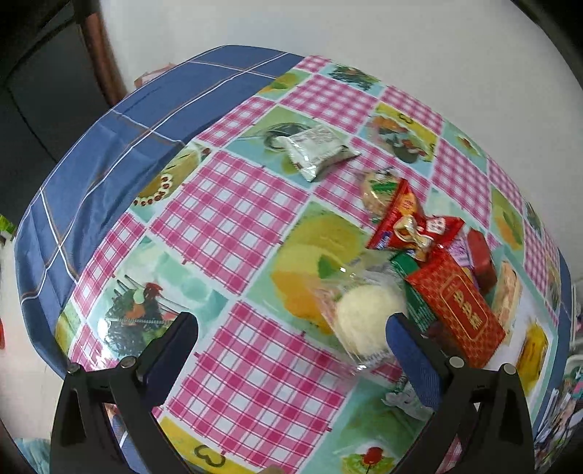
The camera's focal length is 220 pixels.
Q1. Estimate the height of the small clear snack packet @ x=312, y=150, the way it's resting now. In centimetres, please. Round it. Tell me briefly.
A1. It stands 2 cm high.

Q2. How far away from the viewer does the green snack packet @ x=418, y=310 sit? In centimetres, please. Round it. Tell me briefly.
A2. About 17 cm.

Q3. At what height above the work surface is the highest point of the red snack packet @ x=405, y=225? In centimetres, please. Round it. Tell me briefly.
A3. Its top is 5 cm up.

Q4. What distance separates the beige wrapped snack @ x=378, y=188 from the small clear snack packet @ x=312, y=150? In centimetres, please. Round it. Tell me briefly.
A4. The distance is about 8 cm.

